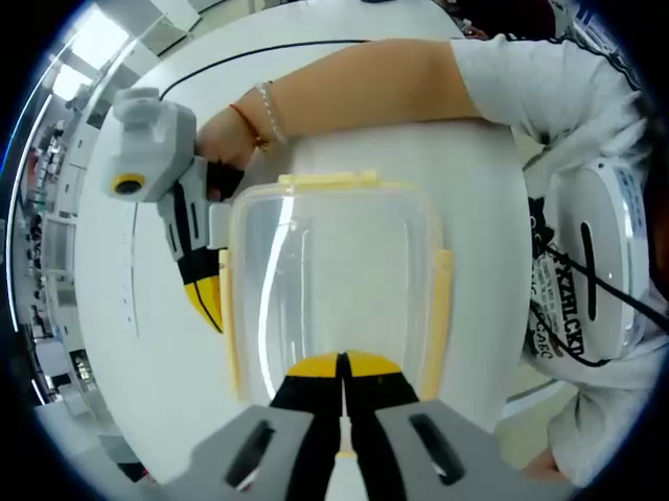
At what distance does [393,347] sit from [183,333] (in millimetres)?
260

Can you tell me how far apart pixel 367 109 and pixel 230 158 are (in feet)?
0.415

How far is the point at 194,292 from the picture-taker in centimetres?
13.9

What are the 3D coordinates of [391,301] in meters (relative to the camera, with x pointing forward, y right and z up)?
(0.191, 0.046, -0.046)

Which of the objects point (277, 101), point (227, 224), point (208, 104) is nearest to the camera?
point (227, 224)

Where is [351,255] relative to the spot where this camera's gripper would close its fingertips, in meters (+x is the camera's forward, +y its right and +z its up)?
(0.074, 0.013, 0.046)

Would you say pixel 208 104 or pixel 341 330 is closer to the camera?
pixel 341 330

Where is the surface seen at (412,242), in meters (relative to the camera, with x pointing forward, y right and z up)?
(0.192, 0.065, 0.006)

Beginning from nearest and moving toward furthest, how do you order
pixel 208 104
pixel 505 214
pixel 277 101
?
pixel 277 101
pixel 505 214
pixel 208 104

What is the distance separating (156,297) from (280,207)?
0.240 m

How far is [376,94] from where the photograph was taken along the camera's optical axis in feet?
0.495

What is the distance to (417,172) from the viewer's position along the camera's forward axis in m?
0.195

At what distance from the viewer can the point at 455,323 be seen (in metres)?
0.182

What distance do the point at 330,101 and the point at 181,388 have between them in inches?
16.55

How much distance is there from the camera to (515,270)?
0.175 metres

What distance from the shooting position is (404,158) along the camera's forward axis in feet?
0.648

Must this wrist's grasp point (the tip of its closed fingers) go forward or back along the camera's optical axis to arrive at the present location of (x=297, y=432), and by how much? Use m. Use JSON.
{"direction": "back", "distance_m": 0.080}

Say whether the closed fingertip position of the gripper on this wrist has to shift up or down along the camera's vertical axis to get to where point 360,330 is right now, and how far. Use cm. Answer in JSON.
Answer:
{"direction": "down", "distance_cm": 2.4}

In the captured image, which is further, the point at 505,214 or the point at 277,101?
the point at 505,214

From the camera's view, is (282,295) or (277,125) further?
(282,295)

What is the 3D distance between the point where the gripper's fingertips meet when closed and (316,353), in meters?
0.090

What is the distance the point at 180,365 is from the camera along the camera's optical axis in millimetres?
222

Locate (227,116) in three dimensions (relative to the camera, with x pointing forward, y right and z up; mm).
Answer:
(148, -99, 116)

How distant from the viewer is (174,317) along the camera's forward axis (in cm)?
22.5

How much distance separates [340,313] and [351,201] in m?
0.103

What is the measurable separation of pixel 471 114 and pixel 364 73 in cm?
11.8

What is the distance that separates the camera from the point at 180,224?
13.8 centimetres
